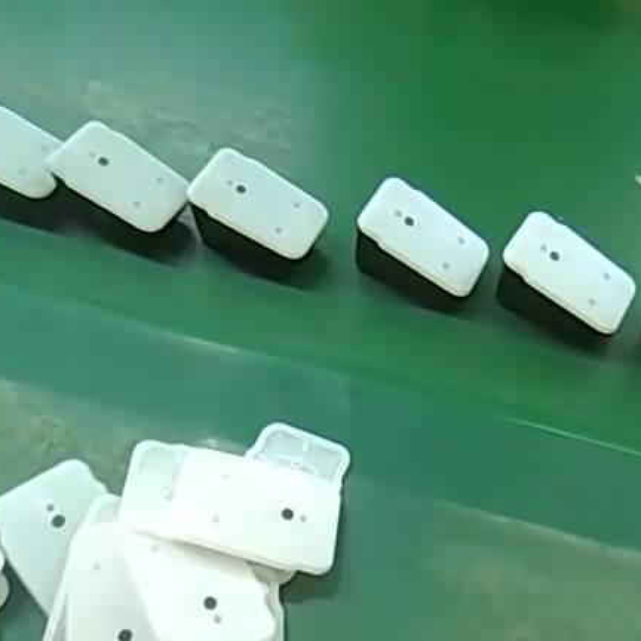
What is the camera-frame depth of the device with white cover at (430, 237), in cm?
47.2
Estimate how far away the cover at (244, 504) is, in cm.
36.4
